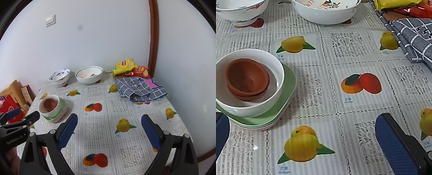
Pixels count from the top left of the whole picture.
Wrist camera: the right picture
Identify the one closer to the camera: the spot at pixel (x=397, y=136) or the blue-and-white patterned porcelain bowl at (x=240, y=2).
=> the spot at pixel (x=397, y=136)
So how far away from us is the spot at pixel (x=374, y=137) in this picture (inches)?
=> 12.6 inches
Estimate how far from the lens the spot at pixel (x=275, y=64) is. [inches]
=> 12.5 inches
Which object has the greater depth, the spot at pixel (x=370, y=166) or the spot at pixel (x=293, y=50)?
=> the spot at pixel (x=293, y=50)
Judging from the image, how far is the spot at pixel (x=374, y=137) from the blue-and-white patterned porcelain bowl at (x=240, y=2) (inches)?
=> 20.0 inches
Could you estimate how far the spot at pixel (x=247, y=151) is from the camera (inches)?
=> 11.2 inches
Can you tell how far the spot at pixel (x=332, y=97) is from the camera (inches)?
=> 14.5 inches
